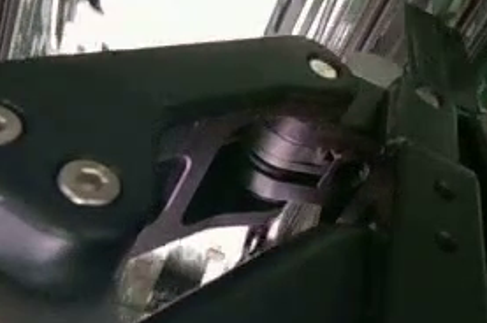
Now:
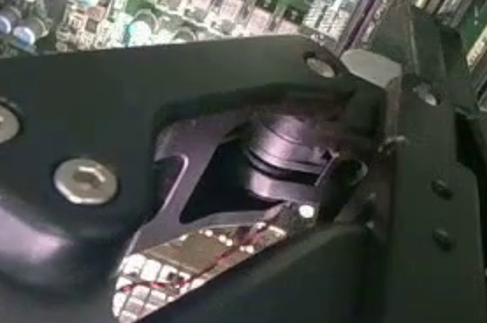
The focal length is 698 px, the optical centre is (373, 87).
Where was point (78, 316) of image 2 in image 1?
on the gripper
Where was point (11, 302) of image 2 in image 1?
on the gripper
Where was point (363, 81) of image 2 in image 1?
on the gripper
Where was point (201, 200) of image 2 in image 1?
on the gripper
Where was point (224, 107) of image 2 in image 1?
on the gripper
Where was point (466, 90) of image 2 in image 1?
on the gripper
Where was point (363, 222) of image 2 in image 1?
on the gripper
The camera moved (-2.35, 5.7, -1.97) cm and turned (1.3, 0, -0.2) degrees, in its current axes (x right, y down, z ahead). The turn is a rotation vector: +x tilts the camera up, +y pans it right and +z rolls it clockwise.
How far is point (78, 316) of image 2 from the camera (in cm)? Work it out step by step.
Match in image 1: it moves with the camera, so can't triangulate
Depth ≈ 6.9 cm
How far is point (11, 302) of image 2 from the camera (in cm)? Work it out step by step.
Match in image 1: it moves with the camera, so can't triangulate
Depth ≈ 6.6 cm
